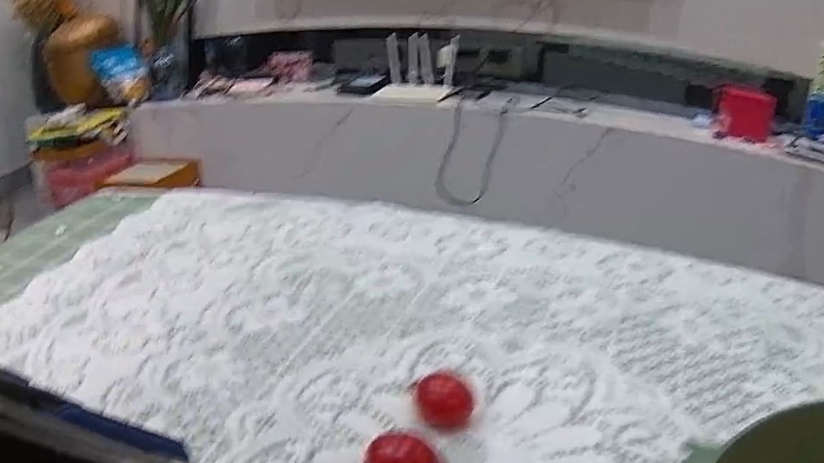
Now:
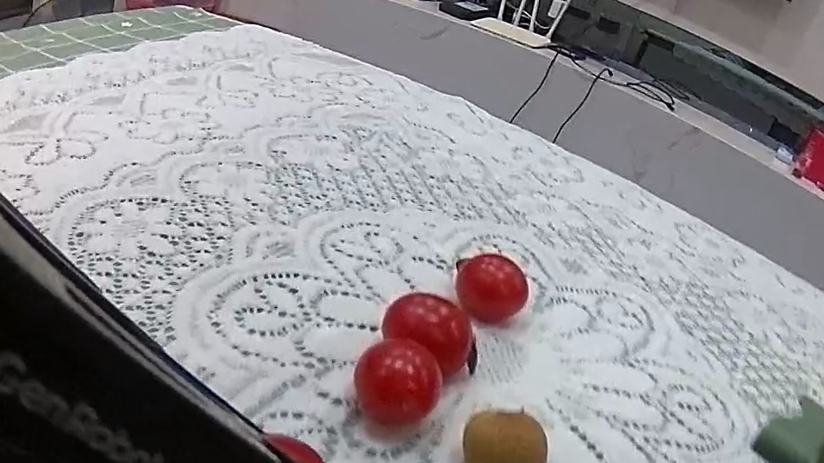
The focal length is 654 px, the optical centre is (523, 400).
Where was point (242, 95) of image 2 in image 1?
[186, 278]
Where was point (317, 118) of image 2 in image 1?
[258, 278]
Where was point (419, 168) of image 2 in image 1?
[359, 296]
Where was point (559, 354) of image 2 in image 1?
[515, 437]
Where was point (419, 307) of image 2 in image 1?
[388, 448]
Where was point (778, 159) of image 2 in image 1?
[697, 127]
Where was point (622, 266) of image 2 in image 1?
[557, 326]
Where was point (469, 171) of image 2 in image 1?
[403, 282]
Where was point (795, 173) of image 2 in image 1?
[718, 135]
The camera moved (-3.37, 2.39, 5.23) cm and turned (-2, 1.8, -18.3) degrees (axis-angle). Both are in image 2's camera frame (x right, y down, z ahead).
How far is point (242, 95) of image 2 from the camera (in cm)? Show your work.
Match in image 1: (186, 278)
Lens distortion: too large to triangulate
Depth ≈ 41.2 cm
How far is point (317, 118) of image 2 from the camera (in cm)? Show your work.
Match in image 1: (258, 278)
Lens distortion: too large to triangulate
Depth ≈ 41.1 cm
